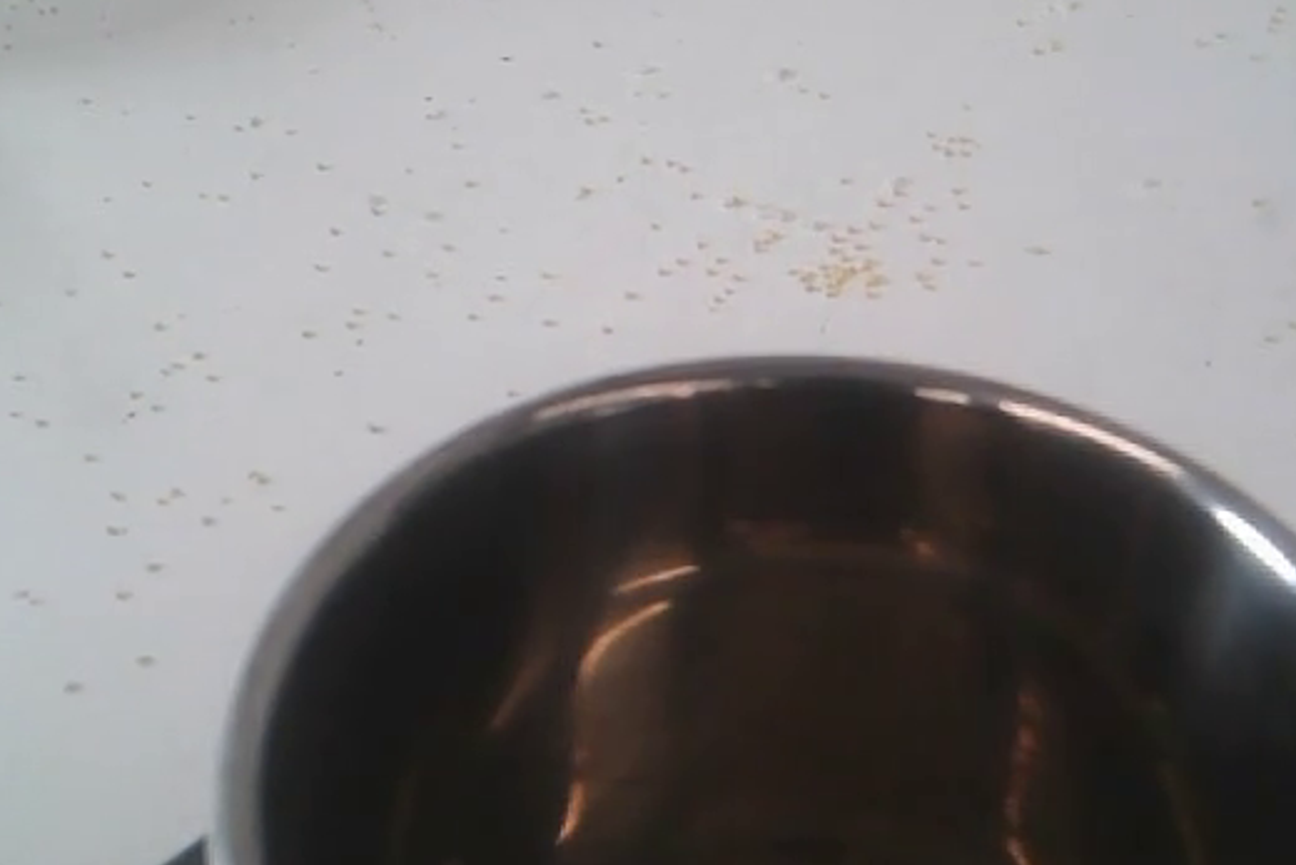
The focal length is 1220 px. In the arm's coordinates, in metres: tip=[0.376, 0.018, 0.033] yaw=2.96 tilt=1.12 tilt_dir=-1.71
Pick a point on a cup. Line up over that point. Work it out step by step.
Cup: pixel (831, 761)
Spot straight below the gripper: (797, 852)
Error right in the image ≈ 0.004 m
Error up in the image ≈ 0.006 m
Image right, in the arm's axes = (cos(yaw), sin(yaw)) = (cos(2.96), sin(2.96)) = (-0.984, 0.181)
Image up, in the arm's axes = (-sin(yaw), cos(yaw)) = (-0.181, -0.984)
Move = error right · image right + error up · image up = 0.004 · (-0.984, 0.181) + 0.006 · (-0.181, -0.984) = (-0.005, -0.005) m
Goal = tip + move = (0.376, 0.018) + (-0.005, -0.005) = (0.371, 0.013) m
Length of the move = √((-0.005)² + (-0.005)²) = 0.007 m
Lined up before the move (within 0.02 m)? 0.007 < 0.02, so yes
